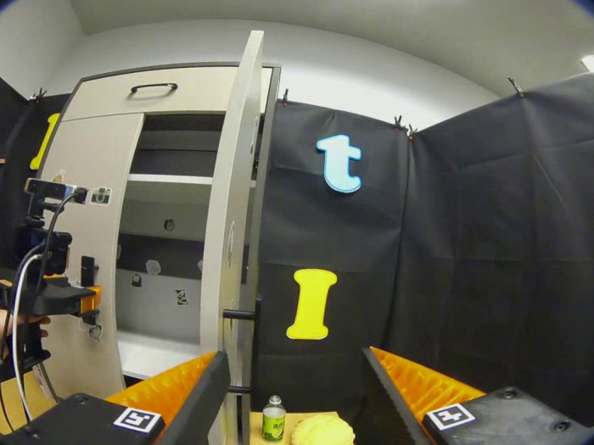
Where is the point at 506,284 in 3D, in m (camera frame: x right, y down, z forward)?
(0.303, 0.098, 0.298)

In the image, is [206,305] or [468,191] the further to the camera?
[468,191]

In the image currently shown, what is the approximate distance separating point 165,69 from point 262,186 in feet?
0.718

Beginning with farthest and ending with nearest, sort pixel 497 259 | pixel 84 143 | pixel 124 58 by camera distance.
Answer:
pixel 124 58 → pixel 497 259 → pixel 84 143

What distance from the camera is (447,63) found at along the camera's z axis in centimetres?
96.8

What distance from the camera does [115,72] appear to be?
23.7 cm

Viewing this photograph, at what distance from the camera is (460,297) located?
0.366 metres

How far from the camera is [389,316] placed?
0.482m

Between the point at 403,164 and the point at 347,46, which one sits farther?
the point at 347,46

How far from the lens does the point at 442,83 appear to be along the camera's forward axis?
0.936 metres

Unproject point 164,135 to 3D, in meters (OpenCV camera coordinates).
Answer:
(-0.167, -0.127, 0.299)

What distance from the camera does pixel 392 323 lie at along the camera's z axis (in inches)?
18.30

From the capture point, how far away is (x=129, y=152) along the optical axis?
0.222m

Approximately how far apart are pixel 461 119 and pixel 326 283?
461mm

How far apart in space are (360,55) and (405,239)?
2.808 feet

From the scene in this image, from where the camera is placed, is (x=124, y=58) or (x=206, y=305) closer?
(x=206, y=305)

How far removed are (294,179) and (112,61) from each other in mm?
859

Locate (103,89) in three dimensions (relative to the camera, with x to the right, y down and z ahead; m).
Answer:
(-0.233, -0.187, 0.228)

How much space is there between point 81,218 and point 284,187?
0.351m

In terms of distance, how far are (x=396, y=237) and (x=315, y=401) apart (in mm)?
416

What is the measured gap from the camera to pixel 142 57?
0.650 m

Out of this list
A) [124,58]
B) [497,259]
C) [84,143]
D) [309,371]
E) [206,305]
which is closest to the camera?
[206,305]

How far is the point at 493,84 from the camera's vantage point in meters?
0.987
